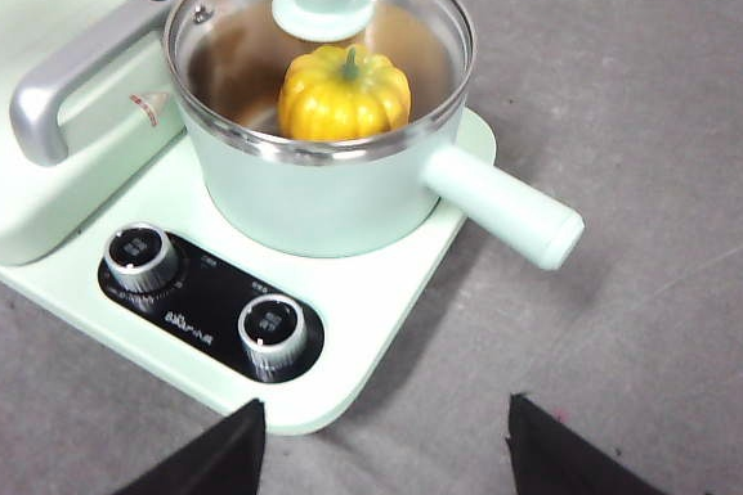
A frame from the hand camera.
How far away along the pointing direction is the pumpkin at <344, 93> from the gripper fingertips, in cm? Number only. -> 24.6
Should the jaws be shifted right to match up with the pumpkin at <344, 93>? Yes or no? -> No.
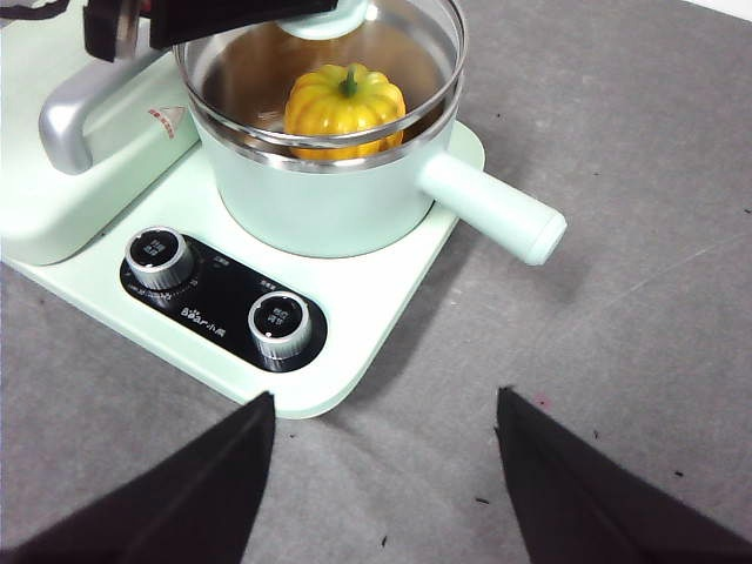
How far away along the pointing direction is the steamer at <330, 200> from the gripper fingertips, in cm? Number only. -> 17.6
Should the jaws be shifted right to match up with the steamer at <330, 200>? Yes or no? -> No.
